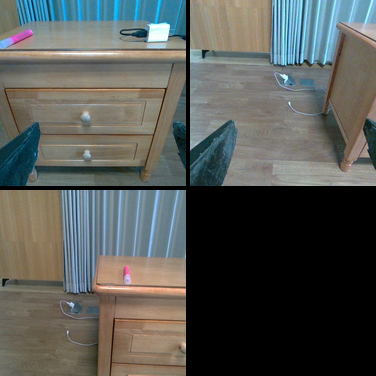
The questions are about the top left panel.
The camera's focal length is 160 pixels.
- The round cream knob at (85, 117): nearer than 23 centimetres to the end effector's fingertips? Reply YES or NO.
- NO
